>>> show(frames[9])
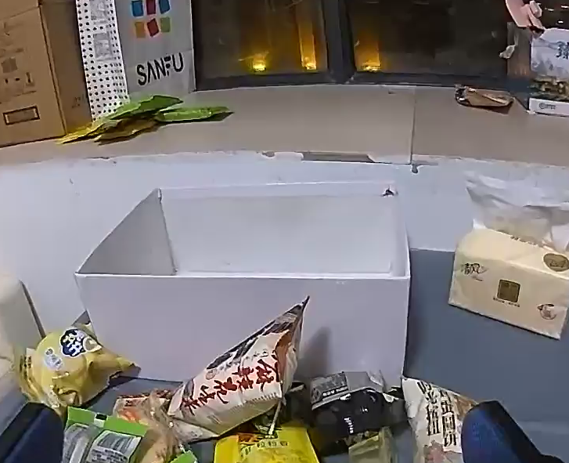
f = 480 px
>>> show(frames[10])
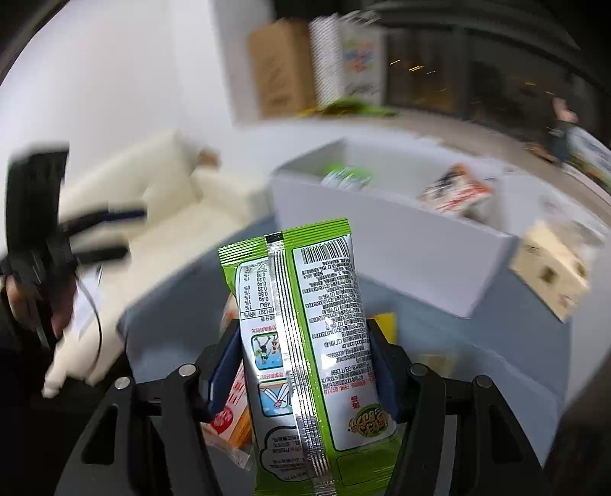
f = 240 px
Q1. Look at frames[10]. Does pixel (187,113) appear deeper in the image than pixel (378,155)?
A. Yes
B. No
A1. A

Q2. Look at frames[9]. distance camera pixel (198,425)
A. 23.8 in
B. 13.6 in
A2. B

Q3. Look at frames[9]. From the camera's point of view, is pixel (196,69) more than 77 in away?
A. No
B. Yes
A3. A

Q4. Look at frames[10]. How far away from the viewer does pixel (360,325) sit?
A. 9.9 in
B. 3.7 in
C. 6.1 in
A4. B

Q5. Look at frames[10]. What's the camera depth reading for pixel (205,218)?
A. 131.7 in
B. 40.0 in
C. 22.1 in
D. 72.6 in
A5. B

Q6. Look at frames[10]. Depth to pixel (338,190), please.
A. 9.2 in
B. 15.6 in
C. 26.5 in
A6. A

